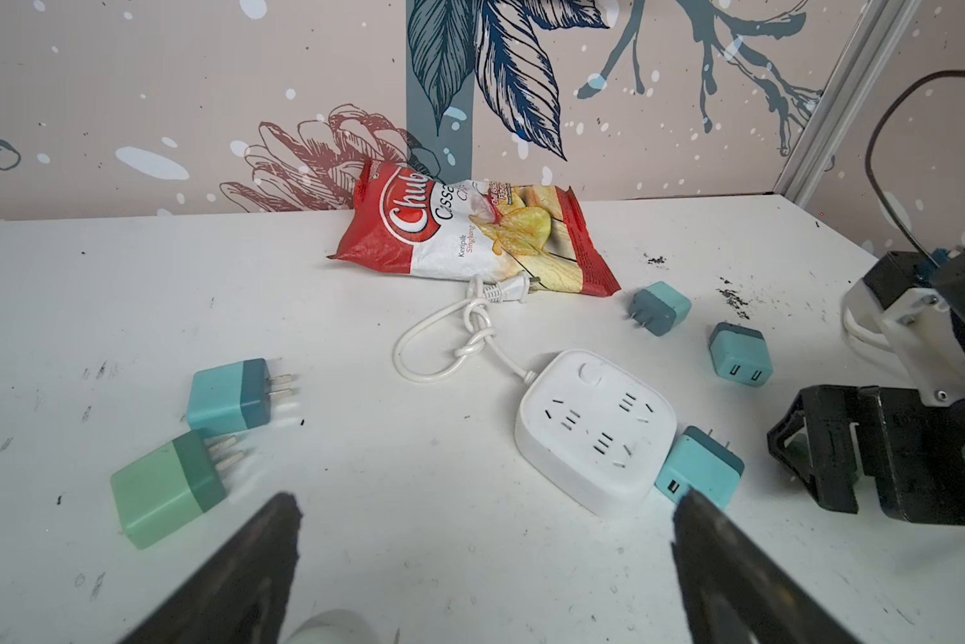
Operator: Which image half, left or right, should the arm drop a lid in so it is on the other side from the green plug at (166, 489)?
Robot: right
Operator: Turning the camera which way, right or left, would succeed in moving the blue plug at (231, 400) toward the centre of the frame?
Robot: left
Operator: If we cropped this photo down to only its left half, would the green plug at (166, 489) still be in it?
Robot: yes
